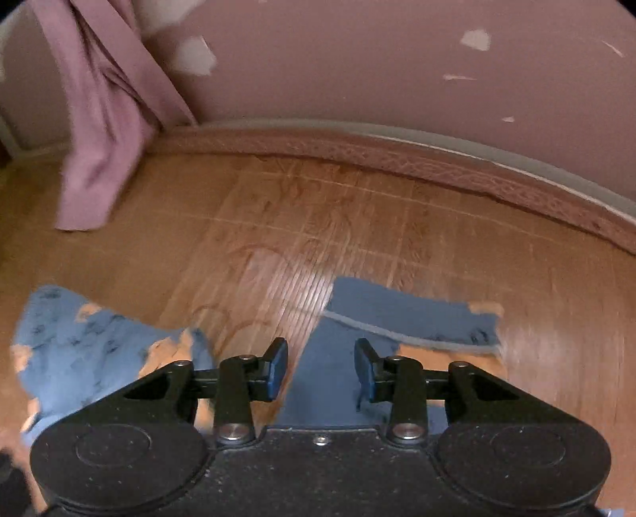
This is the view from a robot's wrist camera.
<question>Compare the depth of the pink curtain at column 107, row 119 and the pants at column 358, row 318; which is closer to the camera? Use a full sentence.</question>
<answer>For the pink curtain at column 107, row 119 versus the pants at column 358, row 318, closer to the camera is the pants.</answer>
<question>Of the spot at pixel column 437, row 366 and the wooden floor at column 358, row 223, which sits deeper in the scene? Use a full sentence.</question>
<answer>Out of the spot at pixel column 437, row 366 and the wooden floor at column 358, row 223, the one further from the camera is the wooden floor at column 358, row 223.</answer>
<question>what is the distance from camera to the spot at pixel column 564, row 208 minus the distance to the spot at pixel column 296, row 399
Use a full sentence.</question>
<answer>The additional distance from the camera to the spot at pixel column 564, row 208, beyond the spot at pixel column 296, row 399, is 4.7 centimetres.</answer>
